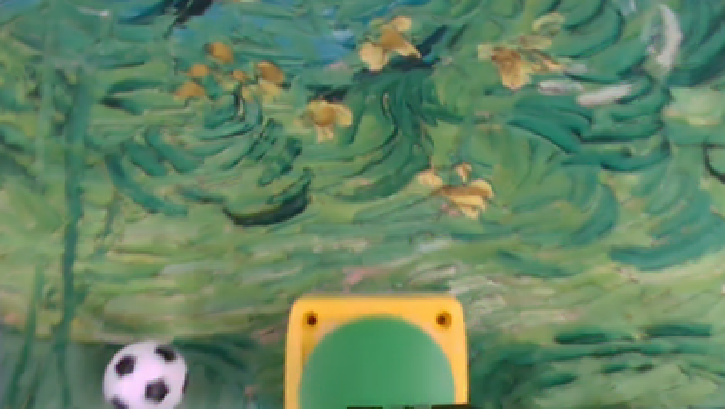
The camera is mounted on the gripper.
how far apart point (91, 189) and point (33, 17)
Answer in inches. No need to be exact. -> 3 inches
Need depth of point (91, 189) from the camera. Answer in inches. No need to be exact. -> 16 inches
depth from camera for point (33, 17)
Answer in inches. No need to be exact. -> 16 inches
